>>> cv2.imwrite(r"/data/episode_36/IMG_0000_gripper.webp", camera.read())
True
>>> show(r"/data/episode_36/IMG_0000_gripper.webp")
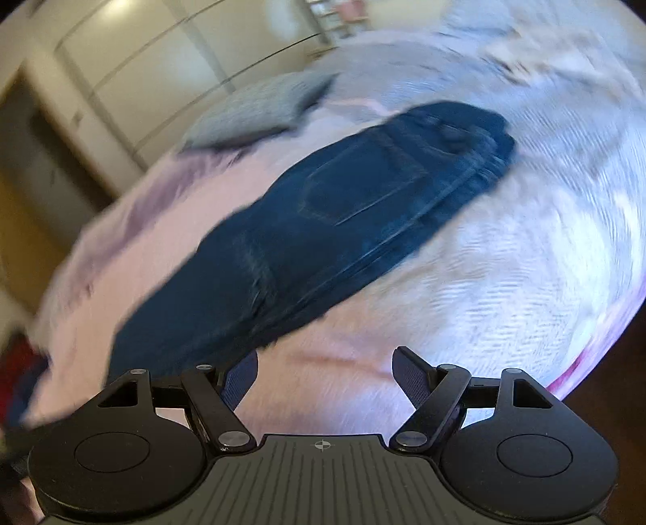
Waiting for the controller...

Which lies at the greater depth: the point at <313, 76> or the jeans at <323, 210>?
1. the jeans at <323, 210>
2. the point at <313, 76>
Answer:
2.
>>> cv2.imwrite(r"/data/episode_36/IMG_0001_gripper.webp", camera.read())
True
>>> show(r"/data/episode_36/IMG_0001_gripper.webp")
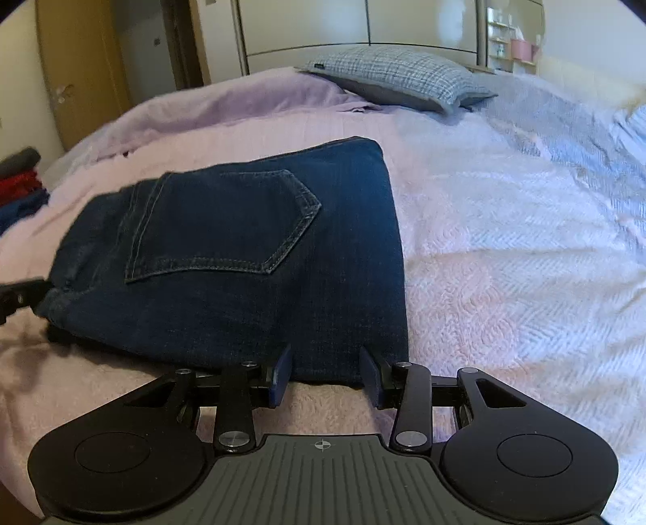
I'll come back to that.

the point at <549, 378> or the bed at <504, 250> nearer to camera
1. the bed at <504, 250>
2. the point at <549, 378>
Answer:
2.
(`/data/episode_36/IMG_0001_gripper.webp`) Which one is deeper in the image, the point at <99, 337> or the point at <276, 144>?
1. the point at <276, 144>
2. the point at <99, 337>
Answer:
1.
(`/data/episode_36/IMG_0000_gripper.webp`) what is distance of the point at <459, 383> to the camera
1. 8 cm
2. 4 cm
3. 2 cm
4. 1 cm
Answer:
1.
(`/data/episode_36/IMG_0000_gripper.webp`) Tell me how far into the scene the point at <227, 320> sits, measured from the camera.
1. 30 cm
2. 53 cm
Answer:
1.
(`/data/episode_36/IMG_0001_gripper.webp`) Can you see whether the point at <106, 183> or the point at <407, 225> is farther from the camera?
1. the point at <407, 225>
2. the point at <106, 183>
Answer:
2.
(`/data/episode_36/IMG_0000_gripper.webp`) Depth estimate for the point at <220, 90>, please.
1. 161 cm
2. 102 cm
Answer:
1.
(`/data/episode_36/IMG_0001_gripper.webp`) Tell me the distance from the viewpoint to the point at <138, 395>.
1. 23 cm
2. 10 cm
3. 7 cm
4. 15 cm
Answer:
3.
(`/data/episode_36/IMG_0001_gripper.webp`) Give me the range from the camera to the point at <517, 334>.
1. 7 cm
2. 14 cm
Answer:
2.
